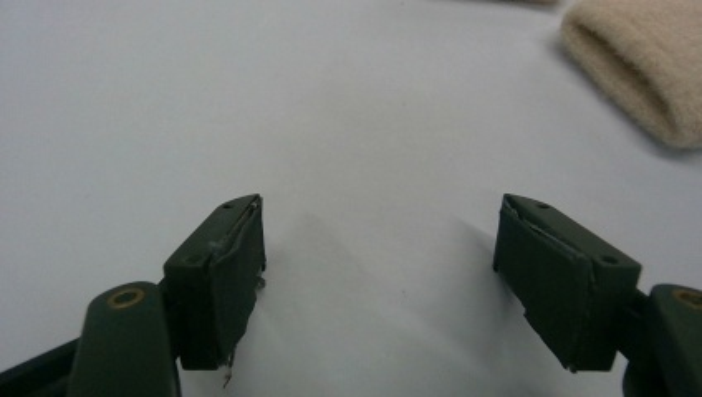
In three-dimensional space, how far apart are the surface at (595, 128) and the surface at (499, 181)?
2 inches
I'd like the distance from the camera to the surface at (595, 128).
5 inches
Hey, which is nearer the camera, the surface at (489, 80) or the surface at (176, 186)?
the surface at (176, 186)
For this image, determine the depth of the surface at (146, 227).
5 inches
